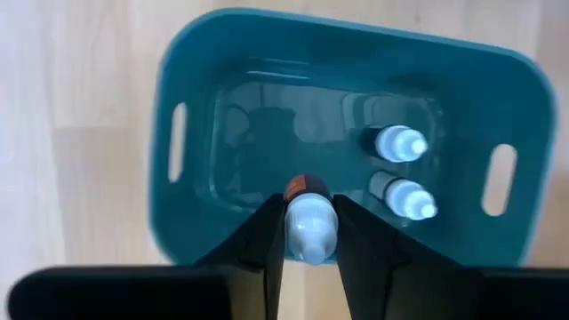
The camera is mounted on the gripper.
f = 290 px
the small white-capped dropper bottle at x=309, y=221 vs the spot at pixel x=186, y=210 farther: spot at pixel x=186, y=210
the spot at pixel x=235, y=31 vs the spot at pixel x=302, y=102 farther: spot at pixel x=302, y=102
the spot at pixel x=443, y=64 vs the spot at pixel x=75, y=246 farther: spot at pixel x=75, y=246
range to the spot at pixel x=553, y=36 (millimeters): 170
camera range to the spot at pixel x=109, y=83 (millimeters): 159
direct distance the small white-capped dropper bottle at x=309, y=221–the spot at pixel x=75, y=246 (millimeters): 158
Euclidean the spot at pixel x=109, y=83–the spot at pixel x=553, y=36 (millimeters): 258
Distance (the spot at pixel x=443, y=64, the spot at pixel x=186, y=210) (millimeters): 133
